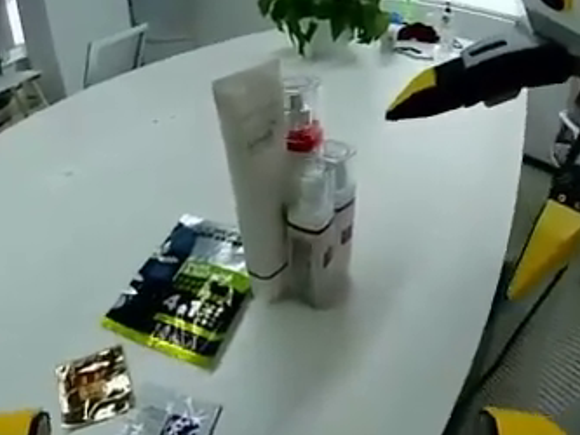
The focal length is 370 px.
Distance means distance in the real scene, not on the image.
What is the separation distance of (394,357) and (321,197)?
13.1 cm

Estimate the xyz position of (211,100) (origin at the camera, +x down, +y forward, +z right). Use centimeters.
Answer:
(-25.2, 74.3, -16.2)

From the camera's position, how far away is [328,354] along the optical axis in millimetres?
260

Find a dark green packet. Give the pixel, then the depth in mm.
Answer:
[183, 308], 294 mm

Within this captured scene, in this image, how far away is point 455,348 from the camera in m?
0.255

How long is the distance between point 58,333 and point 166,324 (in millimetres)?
108

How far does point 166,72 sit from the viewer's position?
103.1cm

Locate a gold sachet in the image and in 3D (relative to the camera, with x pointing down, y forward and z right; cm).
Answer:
[94, 383], at (12.6, 23.4, -15.0)

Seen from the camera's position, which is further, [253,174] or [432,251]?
[432,251]

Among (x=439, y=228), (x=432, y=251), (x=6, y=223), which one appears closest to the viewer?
(x=432, y=251)

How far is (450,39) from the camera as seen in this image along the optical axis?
1.408m

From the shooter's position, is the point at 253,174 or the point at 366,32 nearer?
the point at 253,174

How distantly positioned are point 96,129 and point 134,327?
1.812 feet

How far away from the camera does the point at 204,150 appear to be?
543 millimetres

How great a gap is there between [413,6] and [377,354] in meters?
1.774

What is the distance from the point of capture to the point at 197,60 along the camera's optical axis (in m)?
1.128

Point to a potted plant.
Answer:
[326, 6]

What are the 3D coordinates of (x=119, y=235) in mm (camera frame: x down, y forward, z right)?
(18, 383, -191)

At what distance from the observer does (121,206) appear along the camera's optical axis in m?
0.432

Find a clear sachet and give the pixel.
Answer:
(162, 434)

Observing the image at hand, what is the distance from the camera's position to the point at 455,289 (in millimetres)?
304
